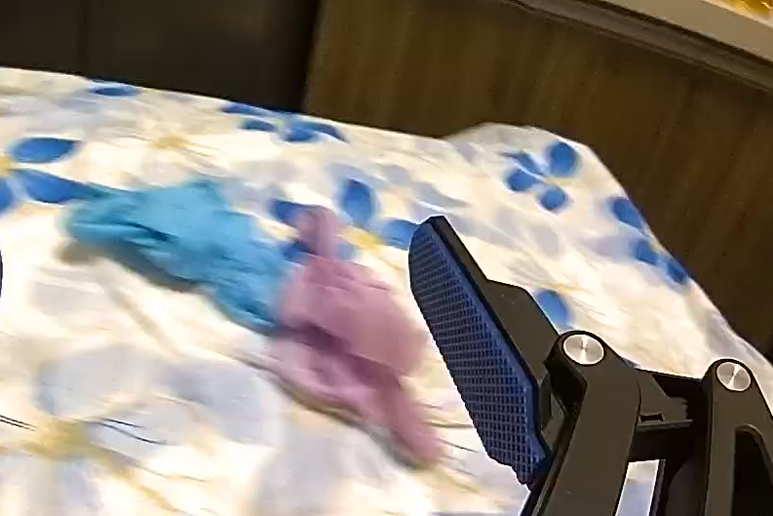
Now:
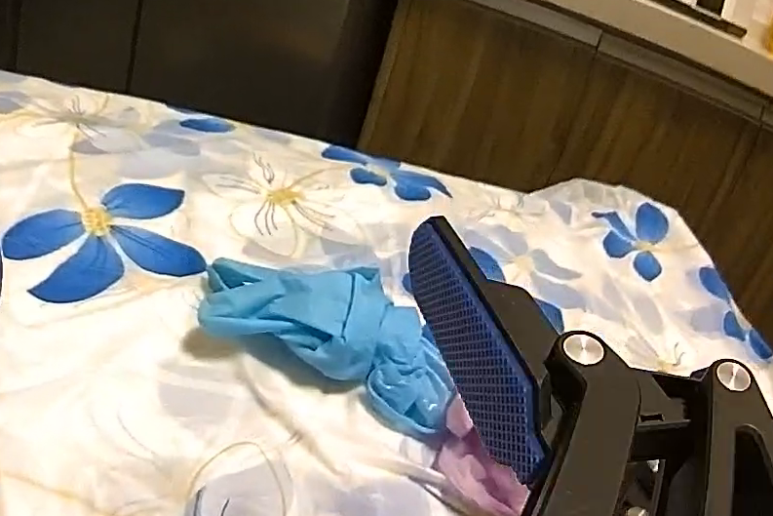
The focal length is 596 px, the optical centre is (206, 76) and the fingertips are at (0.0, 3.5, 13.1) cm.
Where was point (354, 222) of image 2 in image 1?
[232, 160]
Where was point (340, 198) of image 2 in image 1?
[224, 141]
